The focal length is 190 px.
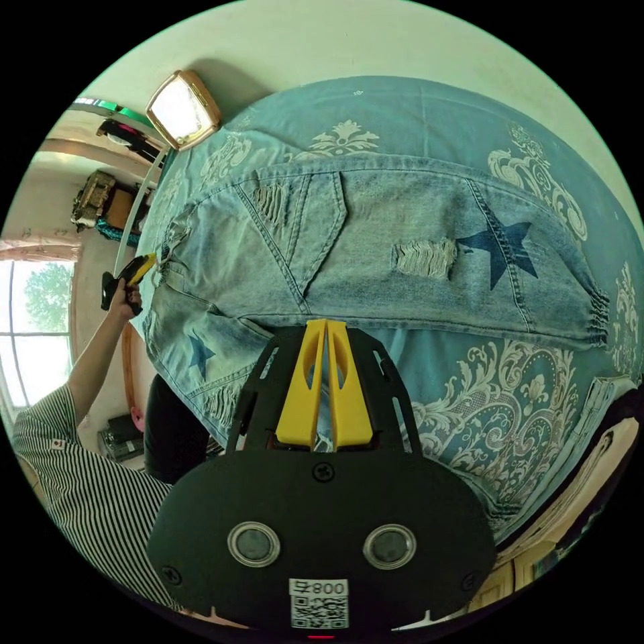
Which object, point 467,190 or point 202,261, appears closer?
point 467,190

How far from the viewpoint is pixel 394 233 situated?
214mm

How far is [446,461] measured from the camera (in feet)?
0.61

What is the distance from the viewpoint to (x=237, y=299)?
29.8 centimetres

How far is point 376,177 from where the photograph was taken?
0.21 metres

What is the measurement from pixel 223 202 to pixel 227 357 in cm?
33.2

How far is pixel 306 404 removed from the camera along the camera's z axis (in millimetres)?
70

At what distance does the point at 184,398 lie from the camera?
1.185ft

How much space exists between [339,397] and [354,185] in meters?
0.29

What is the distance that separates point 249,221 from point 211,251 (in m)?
0.10

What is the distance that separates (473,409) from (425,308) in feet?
0.48

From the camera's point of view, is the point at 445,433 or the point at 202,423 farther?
the point at 202,423

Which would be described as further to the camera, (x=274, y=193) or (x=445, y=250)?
(x=274, y=193)

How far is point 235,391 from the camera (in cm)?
30.3

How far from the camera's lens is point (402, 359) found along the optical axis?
21.5 cm

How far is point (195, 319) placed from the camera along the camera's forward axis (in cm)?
34.0

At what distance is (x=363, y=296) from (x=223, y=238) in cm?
29.2

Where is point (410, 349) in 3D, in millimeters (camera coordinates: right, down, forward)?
(105, 27, 211)

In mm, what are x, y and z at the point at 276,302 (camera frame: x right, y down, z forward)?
(-71, -37, 272)

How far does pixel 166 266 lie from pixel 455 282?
0.63 meters

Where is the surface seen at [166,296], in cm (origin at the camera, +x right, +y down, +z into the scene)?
(-38.3, -7.3, 35.7)
